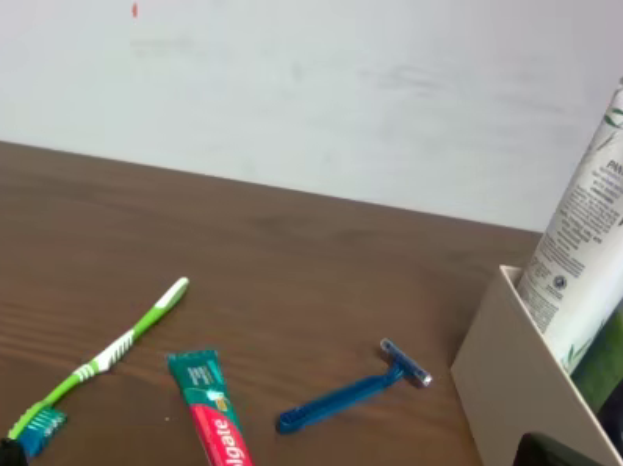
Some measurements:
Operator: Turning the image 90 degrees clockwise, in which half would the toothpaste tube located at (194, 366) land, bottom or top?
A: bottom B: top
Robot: B
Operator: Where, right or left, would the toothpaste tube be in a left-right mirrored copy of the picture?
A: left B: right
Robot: B
